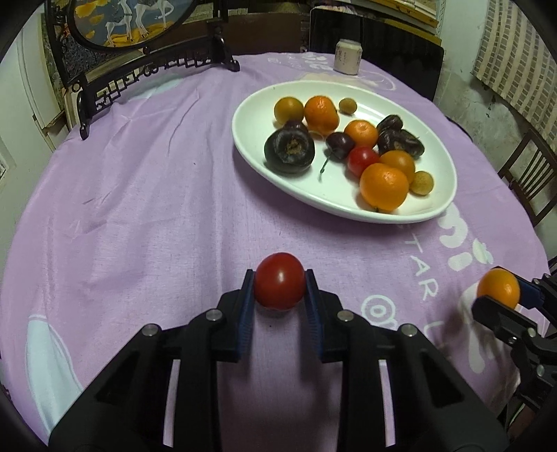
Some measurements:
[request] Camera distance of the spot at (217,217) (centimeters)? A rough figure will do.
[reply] It's about 17 centimeters away.
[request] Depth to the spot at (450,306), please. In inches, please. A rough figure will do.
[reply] The spot at (450,306) sits about 5 inches away.
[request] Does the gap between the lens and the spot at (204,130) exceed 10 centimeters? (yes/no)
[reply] yes
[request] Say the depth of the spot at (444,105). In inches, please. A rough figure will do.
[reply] Its depth is about 41 inches.
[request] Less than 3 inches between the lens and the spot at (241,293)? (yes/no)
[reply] no
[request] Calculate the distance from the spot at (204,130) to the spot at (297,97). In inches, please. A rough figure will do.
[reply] 5 inches or so.
